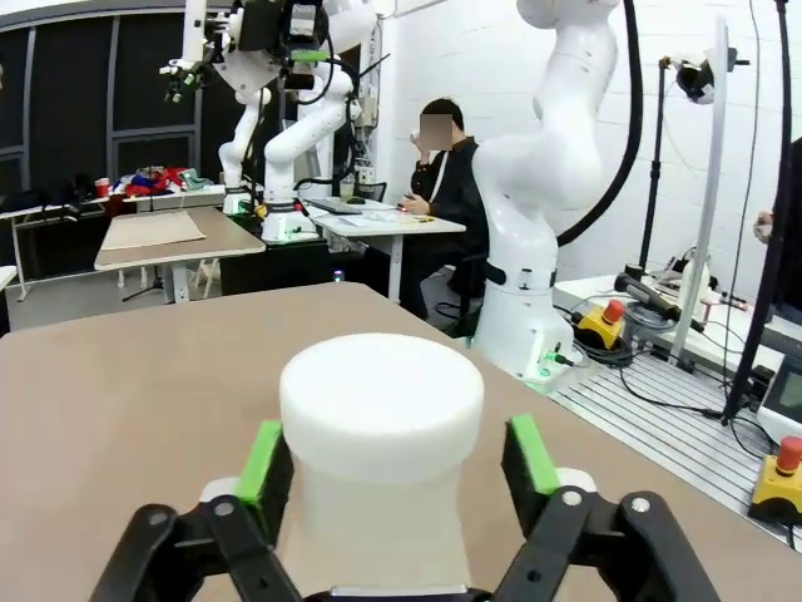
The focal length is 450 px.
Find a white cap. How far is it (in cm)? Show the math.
Position in the image: (382, 408)
Edges: (281, 408), (480, 408)
Apparent size = 480 - 281 = 199 px
Actual size ≈ 4.6 cm
Distance = focal length · actual size / apparent size = 450 · 4.6 / 199 = 10.4 cm
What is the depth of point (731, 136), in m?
1.731
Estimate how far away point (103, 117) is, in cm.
336.8
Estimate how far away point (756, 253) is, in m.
1.724
